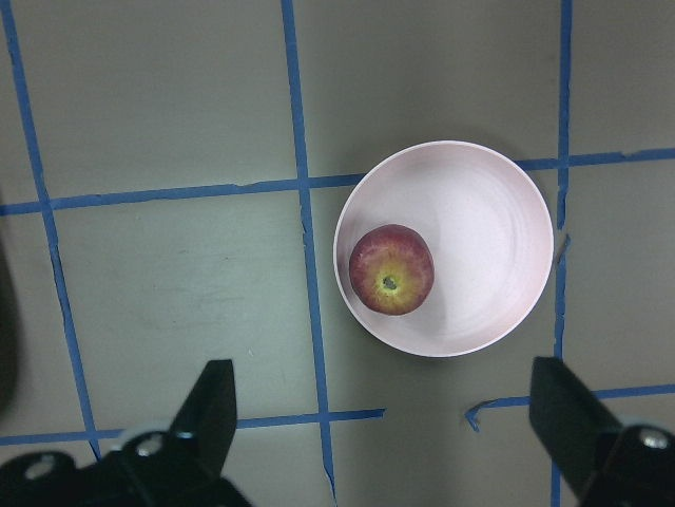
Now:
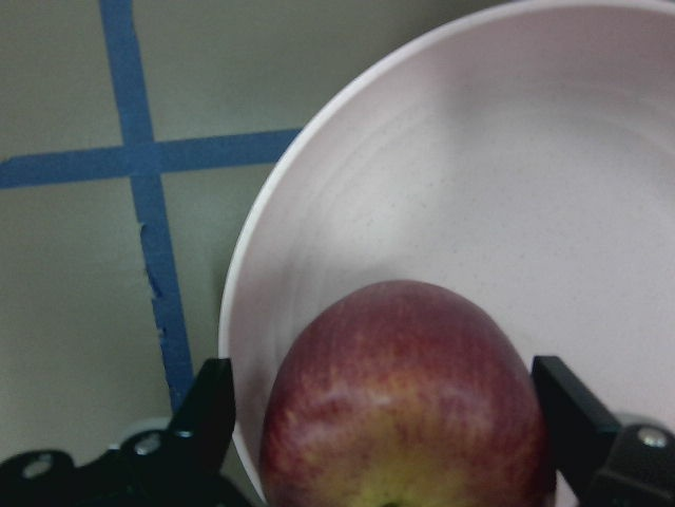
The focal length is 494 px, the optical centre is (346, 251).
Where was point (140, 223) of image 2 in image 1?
[301, 205]
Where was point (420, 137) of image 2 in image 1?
[400, 178]
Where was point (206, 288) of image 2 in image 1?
[322, 230]
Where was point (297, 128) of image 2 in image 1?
[358, 173]
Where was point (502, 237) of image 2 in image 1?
[429, 212]
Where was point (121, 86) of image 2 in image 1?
[299, 158]
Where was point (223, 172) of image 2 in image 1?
[331, 188]
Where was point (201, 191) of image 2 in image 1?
[323, 195]
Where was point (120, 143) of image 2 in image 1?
[296, 177]
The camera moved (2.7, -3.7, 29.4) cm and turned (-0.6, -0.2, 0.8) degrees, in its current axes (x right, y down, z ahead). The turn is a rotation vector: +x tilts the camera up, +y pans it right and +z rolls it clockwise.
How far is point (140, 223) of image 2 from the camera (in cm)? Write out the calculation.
Same point in image 1: (301, 205)
Lens distortion: small
Corrected for the turn = (301, 205) rotated by (0.6, 0.2, -0.8) degrees = (302, 200)
Shift in x = 302 - 140 = 162 px
Pixels from centre = 302 - 346 = -44 px
Depth = (focal length · move right - pixels from centre · move ahead) / shift = (494 · 2.7 - (-44) · 29.4) / 162 = (1333.8 - (-1293.6)) / 162 = 2627.4 / 162 = 16.2 cm
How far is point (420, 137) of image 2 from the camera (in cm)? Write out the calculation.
Same point in image 1: (400, 178)
Lens distortion: small
Corrected for the turn = (400, 178) rotated by (0.6, 0.2, -0.8) degrees = (401, 172)
Shift in y = 172 - 137 = 35 px
Pixels from centre = 172 - 251 = -79 px
Depth = (focal length · move down - pixels from centre · move ahead) / shift = (494 · (-3.7) - (-79) · 29.4) / 35 = (-1827.8 - (-2322.6)) / 35 = 494.8 / 35 = 14.1 cm
